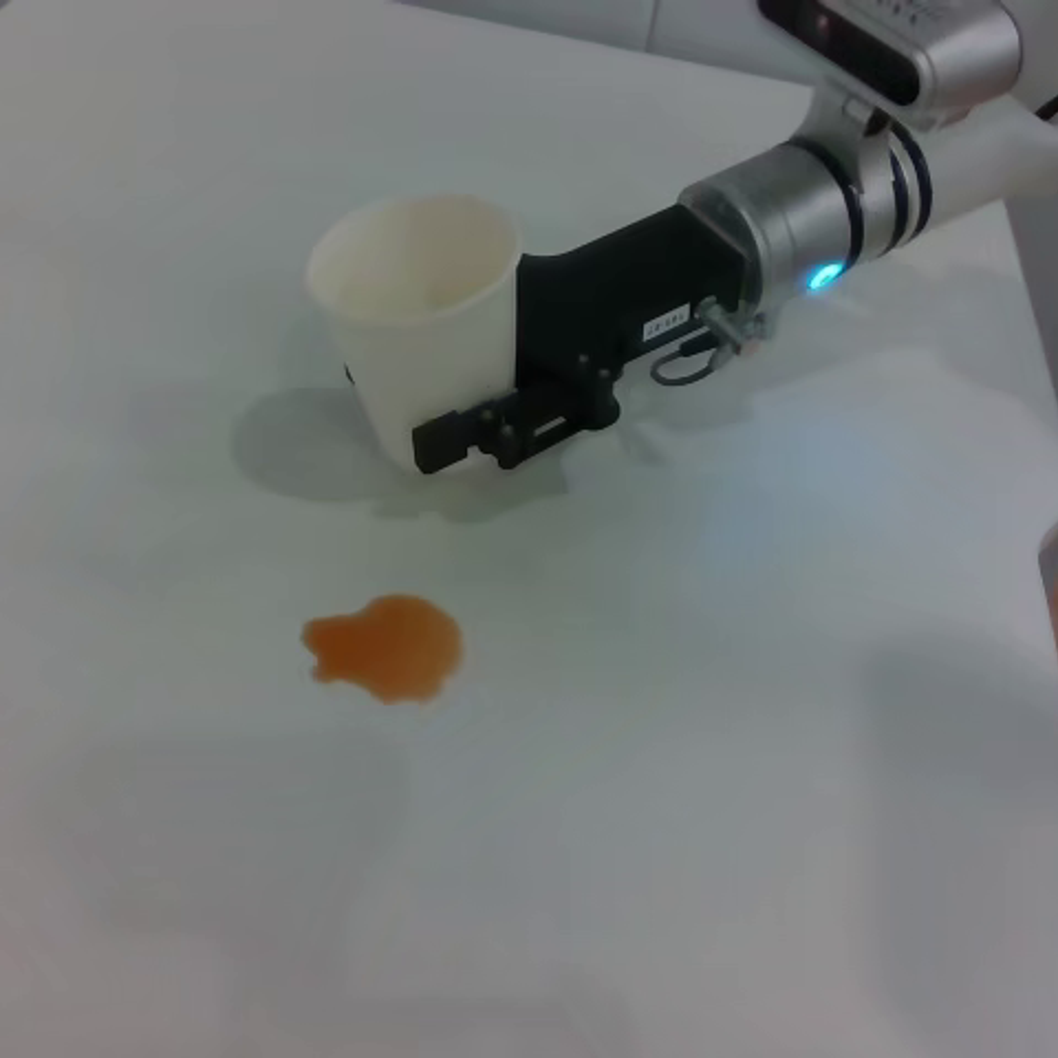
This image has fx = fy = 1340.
Question: Estimate the blot at x=397, y=649's real width, not how big it looks in the image.
Answer: Probably around 5.1 centimeters.

Question: Am I right that the white cup at x=411, y=276 is wider than 3.7 centimeters?
Answer: Yes.

Question: What is the distance between the camera and the white cup at x=411, y=276?
Answer: About 47.9 centimeters from the camera.

